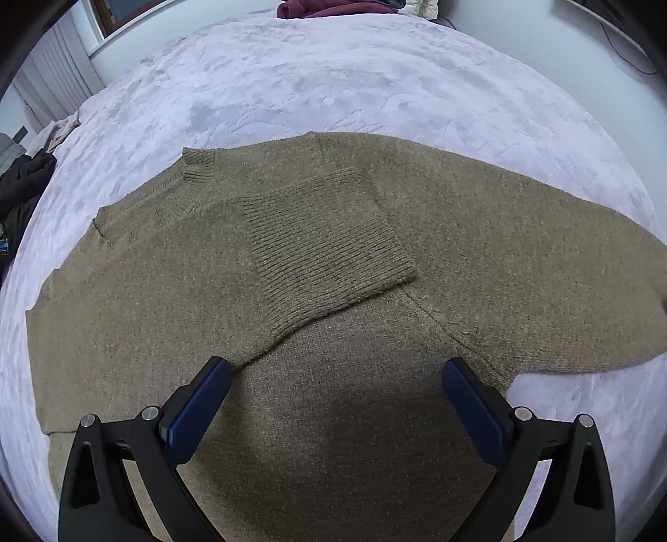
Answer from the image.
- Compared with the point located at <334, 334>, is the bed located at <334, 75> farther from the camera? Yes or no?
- Yes
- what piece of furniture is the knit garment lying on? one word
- bed
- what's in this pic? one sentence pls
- A brownish knit sweater, partly folded, lies on a bed with a pale mottled cover, with two gripper fingers in front.
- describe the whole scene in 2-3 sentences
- A brownish long-sleeved knit top is spread on a pale, mottled bed cover, with one sleeve folded across it and the other stretched out to the right. Two black gripper fingers with blue pads reach in from the bottom. Around the bed there are pale walls, a grey curtain by a window, a dark red folded cloth at the far edge and some dark items on the left.
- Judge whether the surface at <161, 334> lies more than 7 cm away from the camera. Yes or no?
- Yes
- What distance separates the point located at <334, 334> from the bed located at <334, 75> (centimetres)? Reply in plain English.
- Around 24.9 cm.
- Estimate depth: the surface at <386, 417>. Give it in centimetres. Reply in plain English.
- Close to 10.1 cm.
